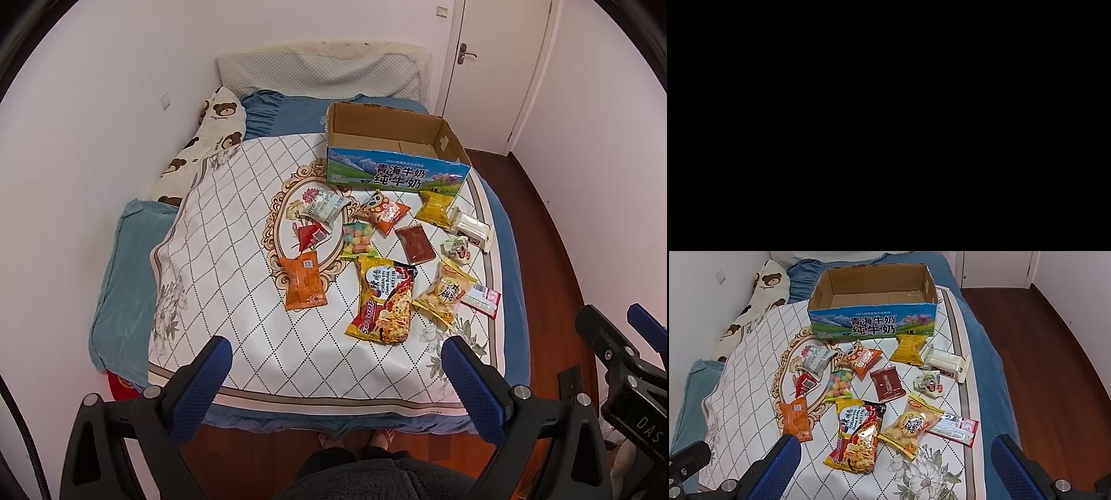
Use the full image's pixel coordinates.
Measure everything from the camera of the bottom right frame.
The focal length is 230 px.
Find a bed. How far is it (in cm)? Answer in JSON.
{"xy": [990, 356], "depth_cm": 51.3}
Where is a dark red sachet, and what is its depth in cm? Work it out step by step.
Location: (887, 383)
Endpoints: (875, 389), (899, 379)
Apparent size = √((899 - 875)² + (389 - 379)²) = 26 px
Physical size ≈ 5.6 cm
Depth = focal length · physical size / apparent size = 230 · 5.6 / 26 = 49.5 cm
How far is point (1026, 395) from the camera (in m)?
1.282
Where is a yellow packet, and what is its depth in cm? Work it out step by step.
Location: (909, 349)
Endpoints: (905, 363), (911, 334)
Apparent size = √((911 - 905)² + (363 - 334)²) = 30 px
Physical size ≈ 7.0 cm
Depth = focal length · physical size / apparent size = 230 · 7.0 / 30 = 53.7 cm
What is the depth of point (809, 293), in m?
1.436
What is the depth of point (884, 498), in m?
0.368
